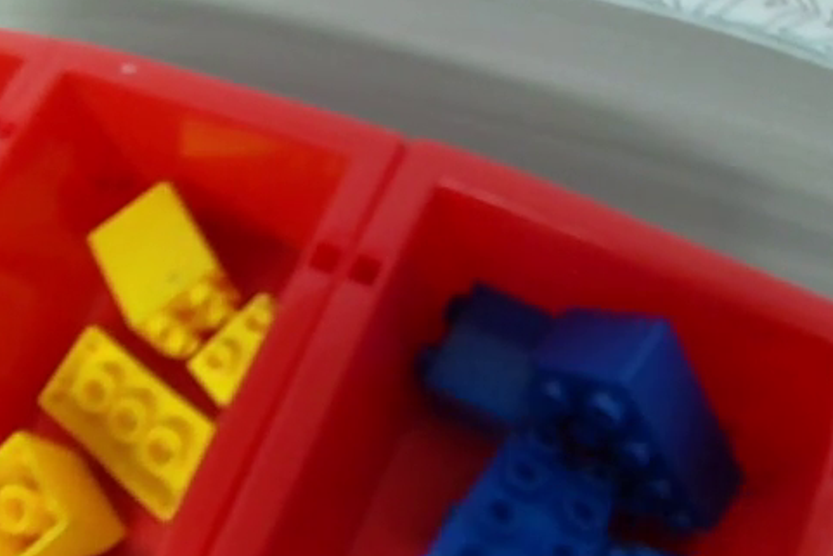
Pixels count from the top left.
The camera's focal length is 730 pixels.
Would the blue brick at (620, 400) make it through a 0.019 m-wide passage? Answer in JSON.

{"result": false}

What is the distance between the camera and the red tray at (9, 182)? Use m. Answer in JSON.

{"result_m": 0.176}

